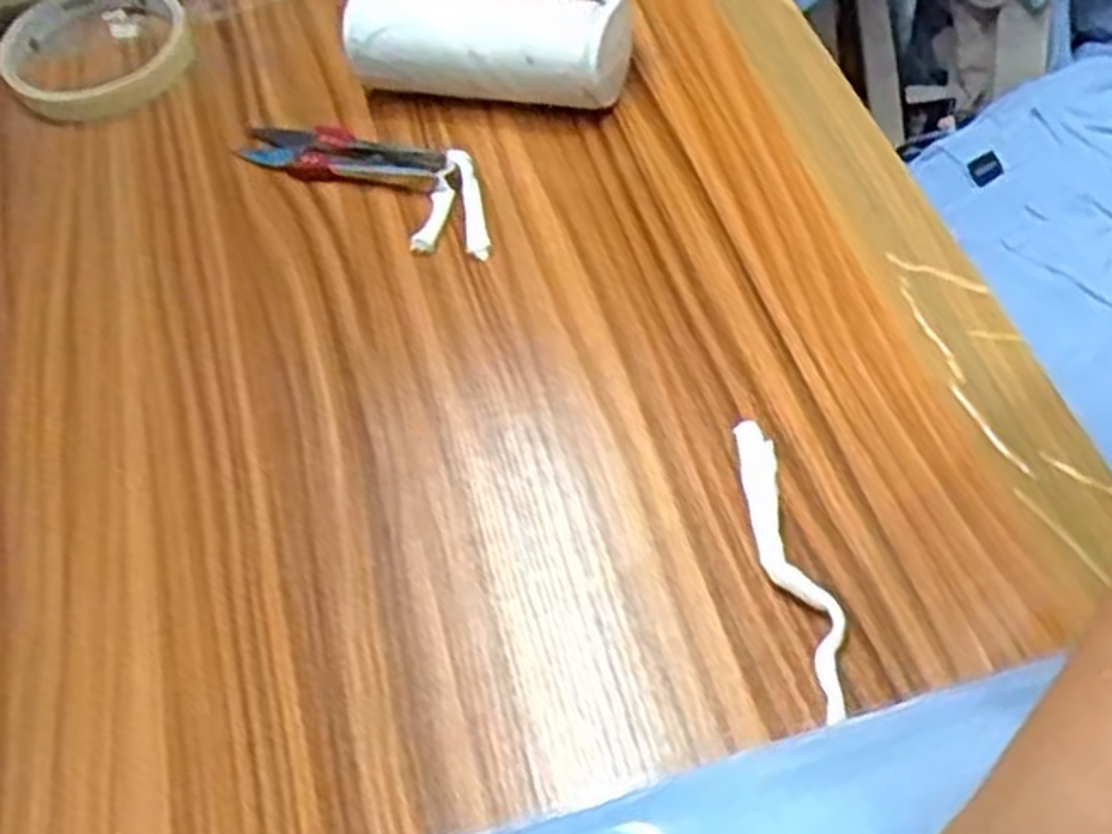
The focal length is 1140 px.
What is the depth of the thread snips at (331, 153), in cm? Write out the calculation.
Endpoints: (238, 152), (442, 152)
Actual size ≈ 8.4 cm
Apparent size = 442 − 238 = 204 px
Depth = focal length × actual size ÷ apparent size = 1140 × 8.4 ÷ 204 = 46.9 cm
